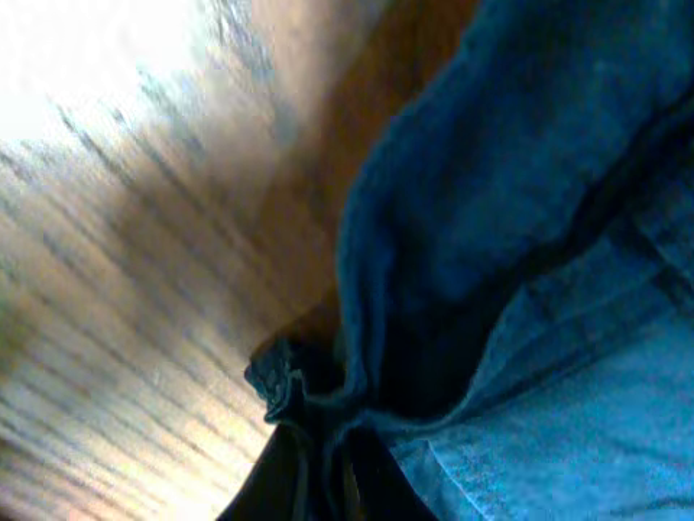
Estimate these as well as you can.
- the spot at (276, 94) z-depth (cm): 6
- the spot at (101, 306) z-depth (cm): 8
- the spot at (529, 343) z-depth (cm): 9
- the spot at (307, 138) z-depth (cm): 7
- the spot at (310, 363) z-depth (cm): 8
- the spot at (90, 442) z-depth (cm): 9
